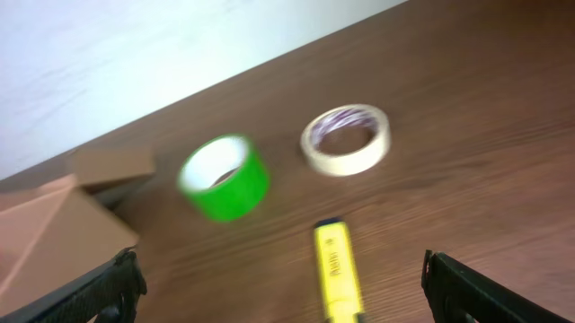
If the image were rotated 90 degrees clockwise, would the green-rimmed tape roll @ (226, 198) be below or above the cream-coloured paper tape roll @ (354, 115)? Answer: above
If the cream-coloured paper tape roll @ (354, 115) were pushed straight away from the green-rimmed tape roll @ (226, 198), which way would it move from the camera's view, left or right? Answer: right
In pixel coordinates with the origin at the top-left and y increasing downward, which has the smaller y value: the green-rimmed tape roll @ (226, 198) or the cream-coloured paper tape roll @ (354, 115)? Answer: the cream-coloured paper tape roll
